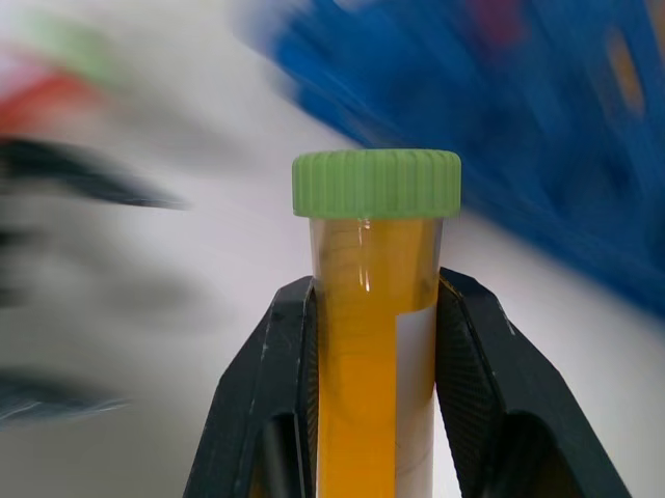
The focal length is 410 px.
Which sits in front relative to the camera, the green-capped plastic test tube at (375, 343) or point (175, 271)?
the green-capped plastic test tube at (375, 343)
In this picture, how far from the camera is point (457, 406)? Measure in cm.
roughly 7.3 centimeters
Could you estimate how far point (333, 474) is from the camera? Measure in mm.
roughly 87 millimeters
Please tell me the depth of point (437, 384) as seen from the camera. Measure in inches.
roughly 3.4 inches
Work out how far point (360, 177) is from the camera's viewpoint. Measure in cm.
roughly 7.3 centimeters
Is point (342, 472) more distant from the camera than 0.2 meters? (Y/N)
N
